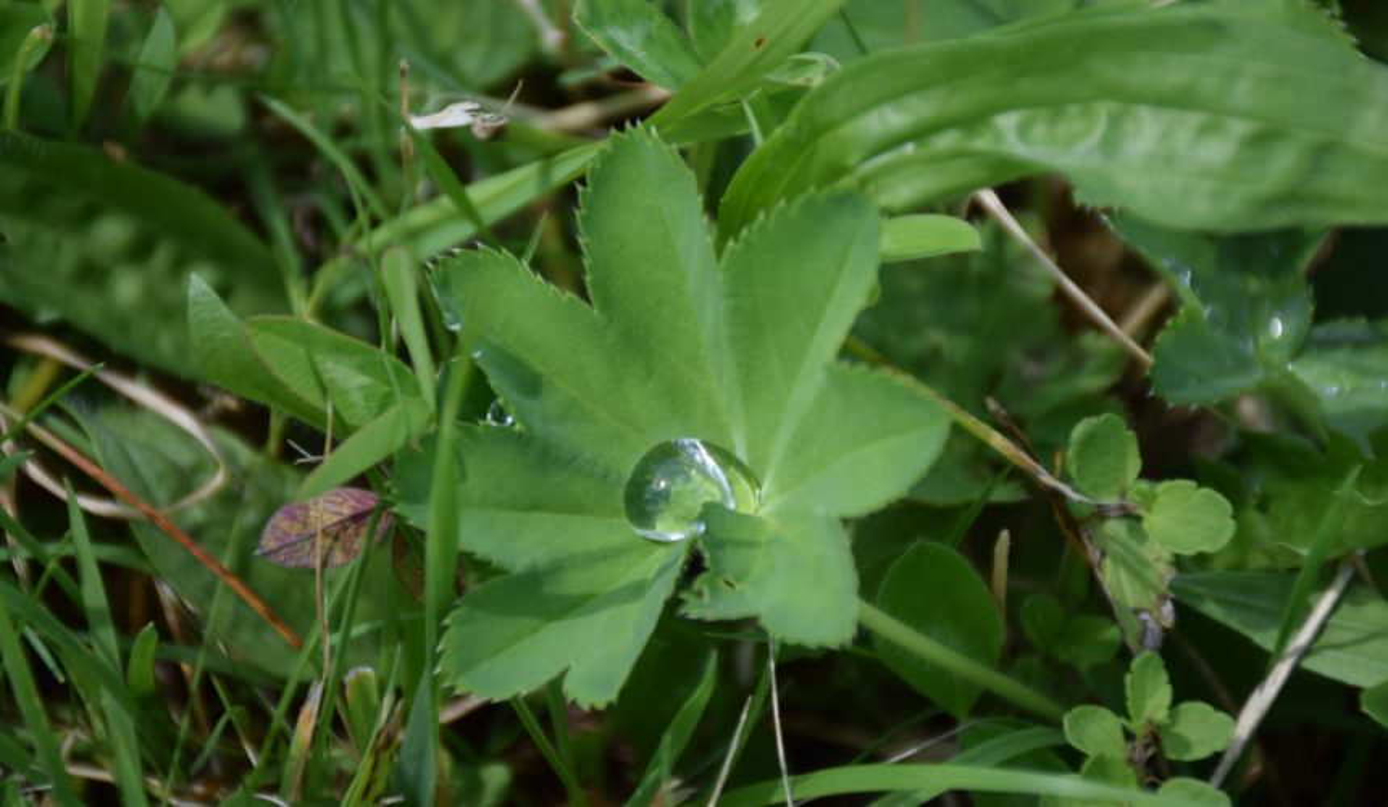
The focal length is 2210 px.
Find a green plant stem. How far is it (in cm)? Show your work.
Location: (956, 662)
Opposite edges: (859, 612), (1062, 715)
Size in pixels = sqrt((1062 - 859)^2 + (715 - 612)^2) = 228 px
Actual size: about 1.8 cm
Distance = focal length * actual size / size in pixels = 2210 * 1.8 / 228 = 17.4 cm
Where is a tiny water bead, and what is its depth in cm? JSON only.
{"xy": [685, 488], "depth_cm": 17.2}
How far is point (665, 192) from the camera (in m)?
0.172
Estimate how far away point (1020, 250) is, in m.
0.210
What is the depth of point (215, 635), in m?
0.194
